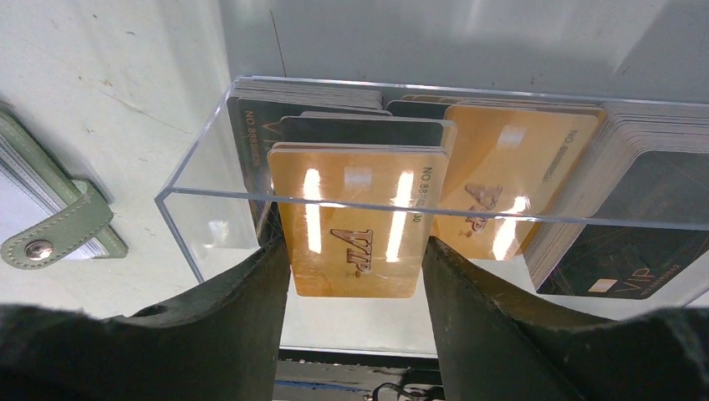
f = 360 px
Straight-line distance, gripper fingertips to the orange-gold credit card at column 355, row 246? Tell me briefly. About 15 mm from the orange-gold credit card at column 355, row 246.
